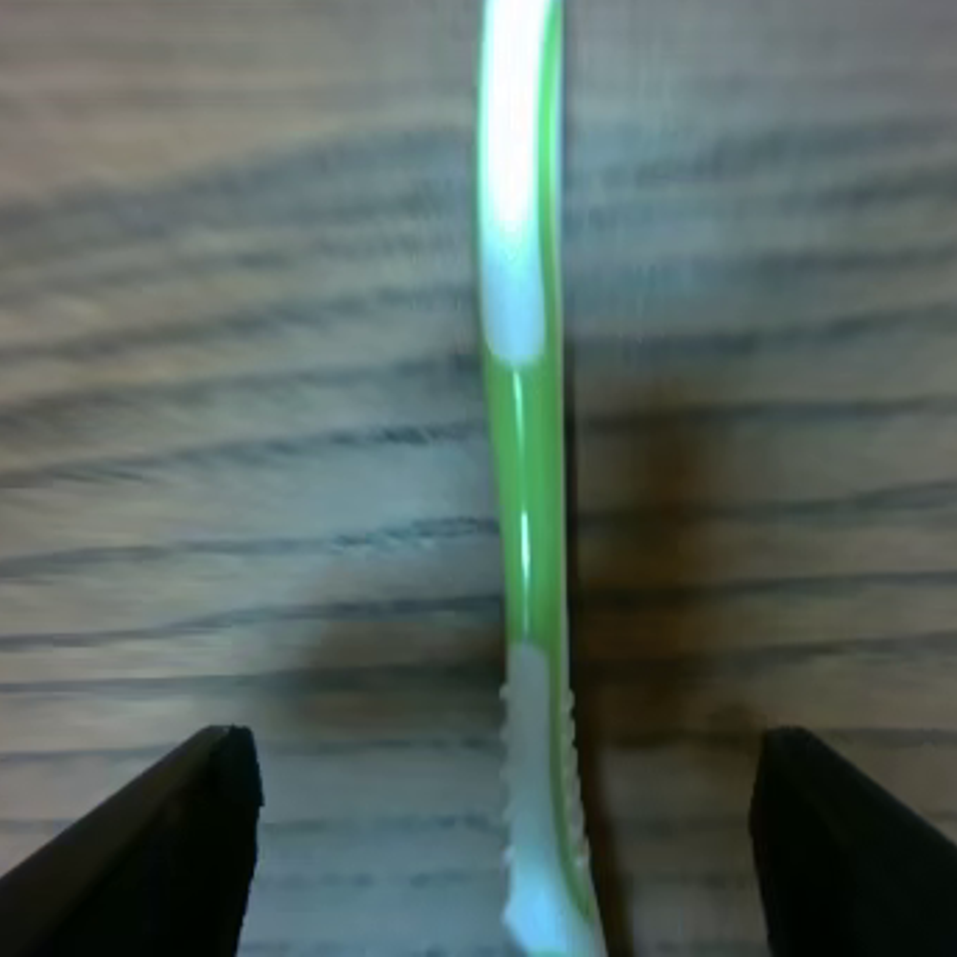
delta to the green toothbrush (gripper frame) (centimeters): 0.8 to the right, 2.7 down, 0.6 forward
